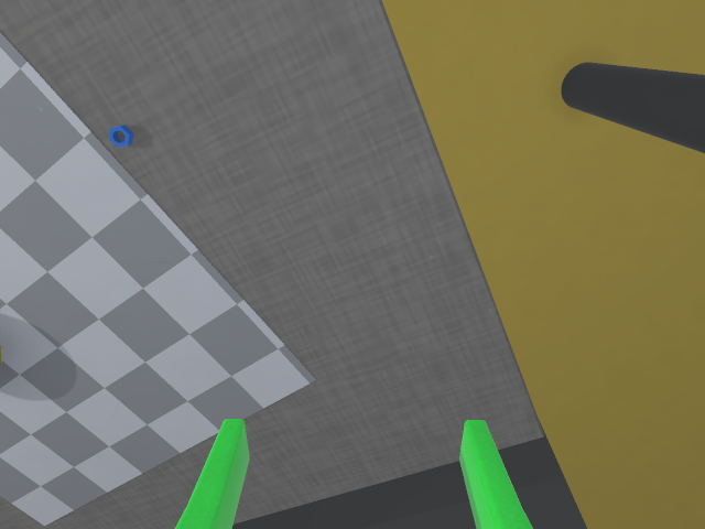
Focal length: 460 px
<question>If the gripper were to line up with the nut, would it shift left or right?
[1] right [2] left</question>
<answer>2</answer>
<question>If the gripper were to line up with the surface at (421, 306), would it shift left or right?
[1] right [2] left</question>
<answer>1</answer>
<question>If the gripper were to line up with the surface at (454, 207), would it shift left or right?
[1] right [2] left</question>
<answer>1</answer>
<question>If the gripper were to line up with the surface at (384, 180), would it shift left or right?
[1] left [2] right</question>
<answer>2</answer>
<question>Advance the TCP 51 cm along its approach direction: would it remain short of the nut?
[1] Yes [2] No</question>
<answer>2</answer>
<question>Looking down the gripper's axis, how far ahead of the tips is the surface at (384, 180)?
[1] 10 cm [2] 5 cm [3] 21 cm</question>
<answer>3</answer>
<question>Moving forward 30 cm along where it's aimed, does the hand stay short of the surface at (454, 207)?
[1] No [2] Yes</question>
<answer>1</answer>
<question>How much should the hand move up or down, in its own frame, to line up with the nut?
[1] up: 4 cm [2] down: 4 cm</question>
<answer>1</answer>
